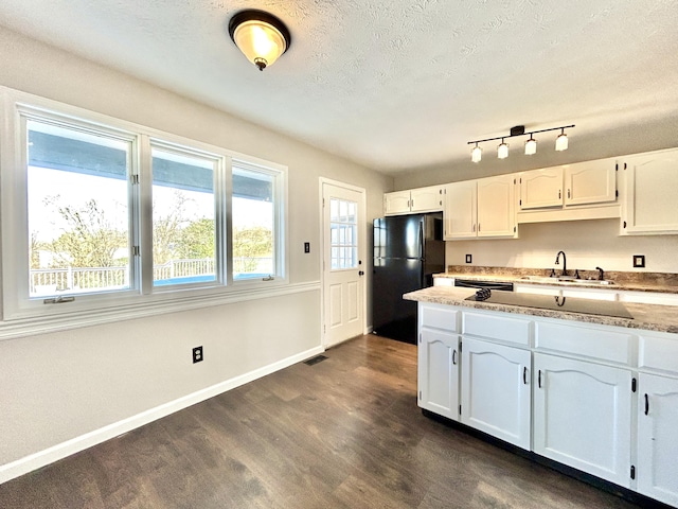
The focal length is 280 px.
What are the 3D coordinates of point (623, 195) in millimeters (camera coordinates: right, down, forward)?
(2751, -569, 2727)

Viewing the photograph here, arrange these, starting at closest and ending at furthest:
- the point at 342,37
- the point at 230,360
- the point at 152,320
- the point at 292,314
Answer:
the point at 342,37, the point at 152,320, the point at 230,360, the point at 292,314

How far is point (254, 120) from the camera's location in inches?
101

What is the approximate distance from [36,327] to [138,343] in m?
0.53

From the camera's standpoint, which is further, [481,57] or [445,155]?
[445,155]

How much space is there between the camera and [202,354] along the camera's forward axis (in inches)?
91.4

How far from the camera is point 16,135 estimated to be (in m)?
1.55

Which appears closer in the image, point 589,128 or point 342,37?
point 342,37

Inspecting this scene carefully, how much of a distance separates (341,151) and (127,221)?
229 cm

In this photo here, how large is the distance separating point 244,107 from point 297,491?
8.68ft

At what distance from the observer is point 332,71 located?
1.84m

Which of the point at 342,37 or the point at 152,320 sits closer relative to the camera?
the point at 342,37

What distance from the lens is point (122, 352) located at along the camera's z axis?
6.25ft

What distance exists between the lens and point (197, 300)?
2285 millimetres

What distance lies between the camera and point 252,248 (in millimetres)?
2752

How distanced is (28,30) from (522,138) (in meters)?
3.86

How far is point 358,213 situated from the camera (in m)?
3.90

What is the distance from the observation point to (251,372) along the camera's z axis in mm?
2639

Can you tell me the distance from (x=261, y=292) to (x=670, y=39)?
321cm

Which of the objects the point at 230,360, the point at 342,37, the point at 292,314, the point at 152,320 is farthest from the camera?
the point at 292,314

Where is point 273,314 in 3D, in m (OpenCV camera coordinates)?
(-0.66, 0.61, 2.85)

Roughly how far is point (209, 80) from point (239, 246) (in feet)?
4.34

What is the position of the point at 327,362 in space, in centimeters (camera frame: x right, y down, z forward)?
(-12, 116, 304)
